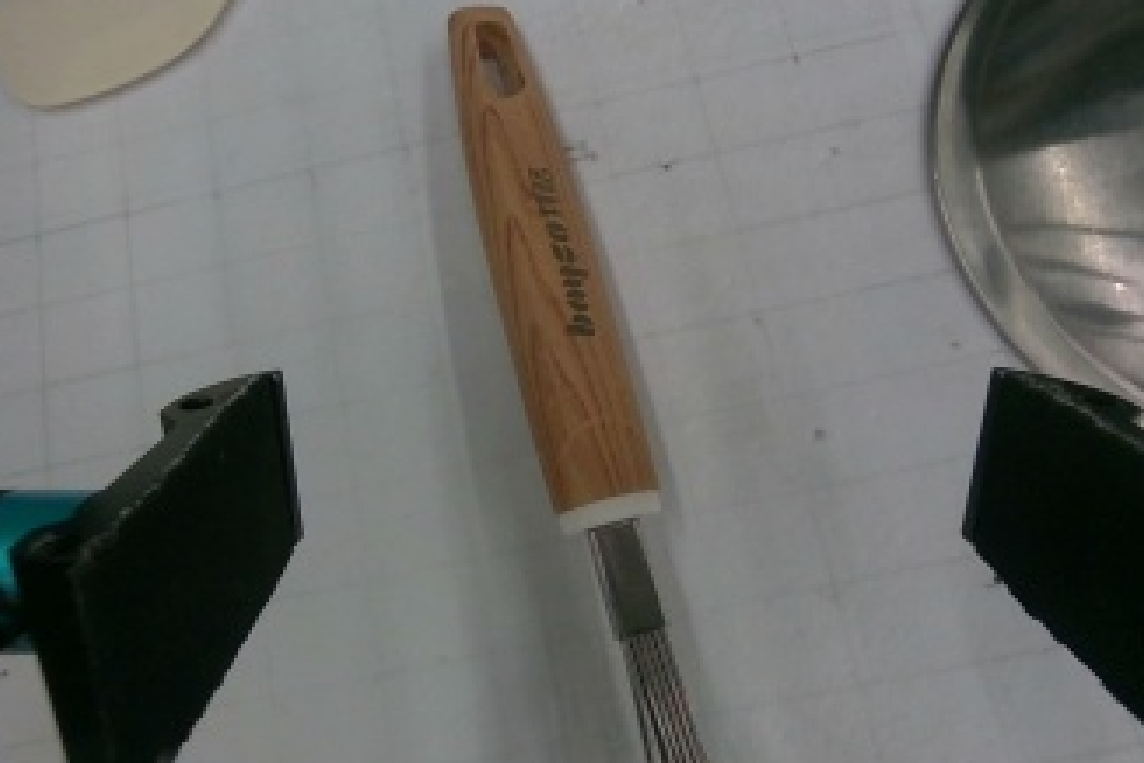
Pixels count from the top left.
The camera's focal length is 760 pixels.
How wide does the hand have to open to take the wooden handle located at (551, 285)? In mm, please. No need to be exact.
21
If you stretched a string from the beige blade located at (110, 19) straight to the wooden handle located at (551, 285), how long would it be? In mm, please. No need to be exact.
145
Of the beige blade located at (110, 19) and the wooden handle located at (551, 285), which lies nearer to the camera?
wooden handle
